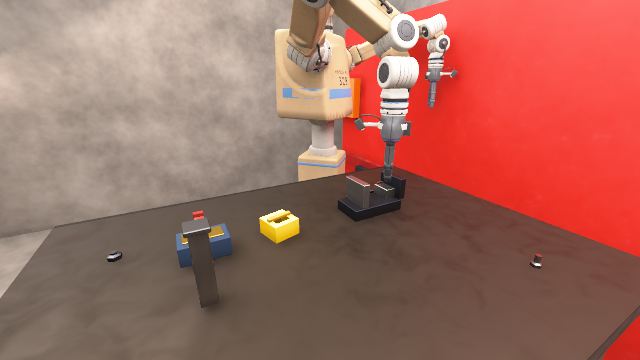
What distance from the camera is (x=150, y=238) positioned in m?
0.565

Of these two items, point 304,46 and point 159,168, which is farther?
point 159,168

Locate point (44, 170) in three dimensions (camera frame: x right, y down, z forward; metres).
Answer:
(-2.068, -0.071, 2.031)

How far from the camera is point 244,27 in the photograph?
7.780 ft

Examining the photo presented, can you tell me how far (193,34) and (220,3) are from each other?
0.343 meters

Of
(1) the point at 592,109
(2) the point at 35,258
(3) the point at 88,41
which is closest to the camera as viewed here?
(2) the point at 35,258

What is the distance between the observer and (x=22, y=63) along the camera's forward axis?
1813mm

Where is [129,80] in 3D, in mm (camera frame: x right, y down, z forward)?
(-1484, -775, 2107)

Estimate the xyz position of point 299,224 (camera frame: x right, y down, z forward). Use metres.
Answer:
(-0.047, 0.102, 0.619)

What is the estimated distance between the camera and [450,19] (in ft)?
3.683

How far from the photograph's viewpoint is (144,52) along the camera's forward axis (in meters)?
2.099

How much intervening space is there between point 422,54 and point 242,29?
5.759 ft

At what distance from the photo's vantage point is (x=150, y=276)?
0.455 metres

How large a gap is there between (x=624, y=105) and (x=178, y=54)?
2599 millimetres

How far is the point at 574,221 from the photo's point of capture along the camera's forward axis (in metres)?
0.870

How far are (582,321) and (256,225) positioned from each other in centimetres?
56.6

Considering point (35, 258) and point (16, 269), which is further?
point (16, 269)

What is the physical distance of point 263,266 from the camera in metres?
0.479

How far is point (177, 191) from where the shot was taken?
2520mm

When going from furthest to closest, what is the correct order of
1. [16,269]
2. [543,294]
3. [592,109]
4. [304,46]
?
1. [16,269]
2. [592,109]
3. [304,46]
4. [543,294]

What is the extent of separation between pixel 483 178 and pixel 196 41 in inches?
91.71

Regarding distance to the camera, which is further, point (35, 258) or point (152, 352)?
point (35, 258)

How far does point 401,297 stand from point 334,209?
31.1 cm
